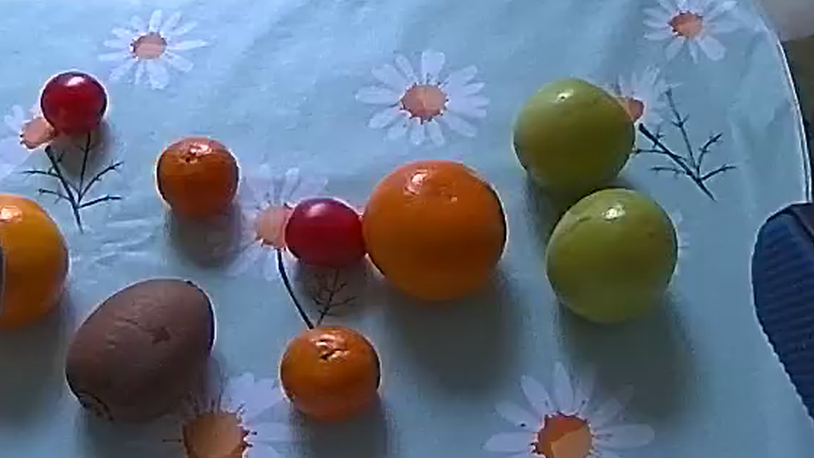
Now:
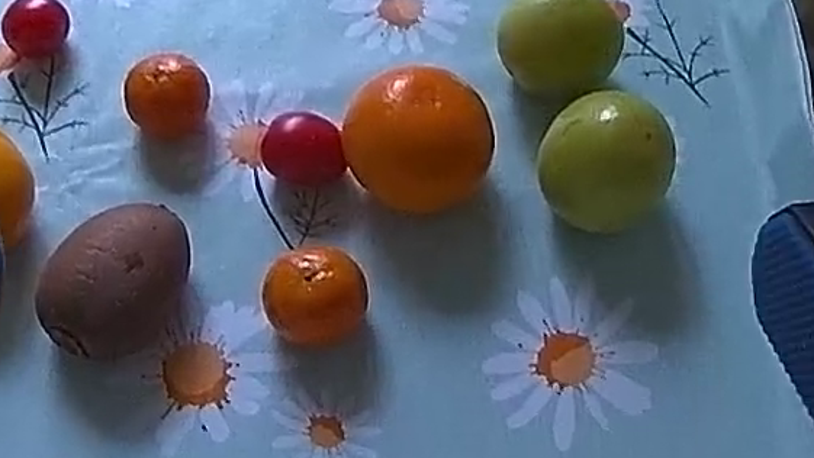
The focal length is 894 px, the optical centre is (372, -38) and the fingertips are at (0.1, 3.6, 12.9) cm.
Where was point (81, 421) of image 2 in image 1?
out of view
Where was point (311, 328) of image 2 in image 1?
[327, 402]
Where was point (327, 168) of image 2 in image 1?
[347, 253]
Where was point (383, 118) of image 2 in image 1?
[402, 210]
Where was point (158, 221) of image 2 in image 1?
[185, 296]
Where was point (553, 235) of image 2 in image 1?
[559, 323]
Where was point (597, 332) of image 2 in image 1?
[596, 415]
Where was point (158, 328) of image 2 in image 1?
[181, 396]
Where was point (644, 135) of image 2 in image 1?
[648, 233]
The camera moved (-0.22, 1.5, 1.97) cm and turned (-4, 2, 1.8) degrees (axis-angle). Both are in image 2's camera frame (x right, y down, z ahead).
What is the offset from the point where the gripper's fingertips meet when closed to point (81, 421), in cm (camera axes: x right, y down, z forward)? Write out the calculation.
Same point in image 1: out of view, so can't triangulate
Depth ≈ 28.1 cm
Right of the camera ≈ -10.6 cm
Down from the camera ≈ 16.7 cm
From the fingertips = (right, down, depth) - fingertips = (-10.6, 16.7, 28.1) - (0.1, 3.6, 12.9) = (-10.7, 13.1, 15.2) cm
Between the fingers? no
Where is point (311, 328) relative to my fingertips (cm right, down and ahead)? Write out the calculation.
Same point in image 1: (327, 402)
Lens distortion: too large to triangulate
Depth ≈ 28.8 cm
Right of the camera ≈ -2.1 cm
Down from the camera ≈ 12.6 cm
From the fingertips = (right, down, depth) - fingertips = (-2.1, 12.6, 28.8) - (0.1, 3.6, 12.9) = (-2.2, 9.0, 15.9) cm
Between the fingers? no
